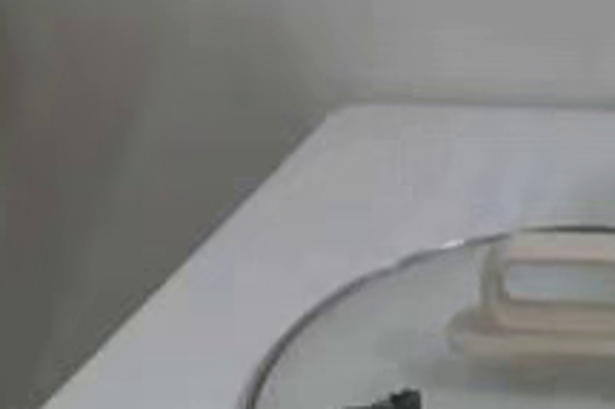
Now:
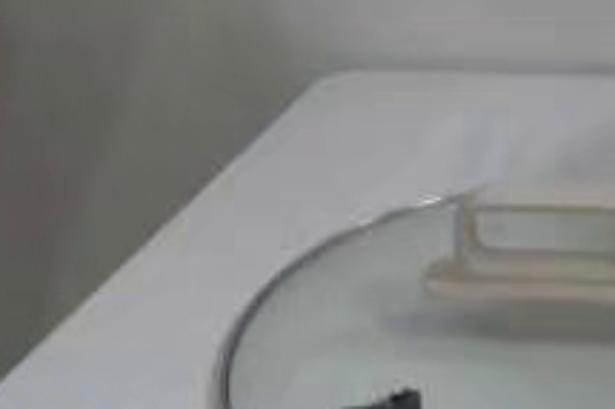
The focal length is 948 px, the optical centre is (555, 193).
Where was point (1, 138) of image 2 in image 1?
[10, 169]
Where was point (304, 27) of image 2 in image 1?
[318, 60]
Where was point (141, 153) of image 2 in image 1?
[151, 184]
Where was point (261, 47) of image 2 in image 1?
[274, 80]
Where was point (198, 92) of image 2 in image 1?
[210, 125]
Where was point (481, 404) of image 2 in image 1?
out of view
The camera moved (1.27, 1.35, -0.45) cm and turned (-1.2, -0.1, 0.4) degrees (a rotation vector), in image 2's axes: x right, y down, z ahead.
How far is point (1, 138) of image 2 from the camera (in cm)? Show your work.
Match in image 1: (10, 169)
Lens distortion: small
Corrected for the turn = (10, 169) rotated by (1.2, 0.1, -0.4) degrees = (12, 153)
Disparity in y = 153 − 138 = 15 px
Pixels from centre = 153 − 193 = -40 px
Depth = (focal length × move down − pixels from centre × move ahead) ÷ disparity = (948 × 1.35 − (-40) × (-0.45)) ÷ 15 = (1279.8 − 18) ÷ 15 = 1261.8 ÷ 15 = 84.1 cm
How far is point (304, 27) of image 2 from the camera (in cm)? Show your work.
Match in image 1: (318, 60)
Lens distortion: small
Corrected for the turn = (318, 60) rotated by (1.2, 0.1, -0.4) degrees = (318, 41)
Disparity in x = 318 − 304 = 14 px
Pixels from centre = 318 − 555 = -237 px
Depth = (focal length × move right − pixels from centre × move ahead) ÷ disparity = (948 × 1.27 − (-237) × (-0.45)) ÷ 14 = (1203.96 − 106.65) ÷ 14 = 1097.31 ÷ 14 = 78.4 cm
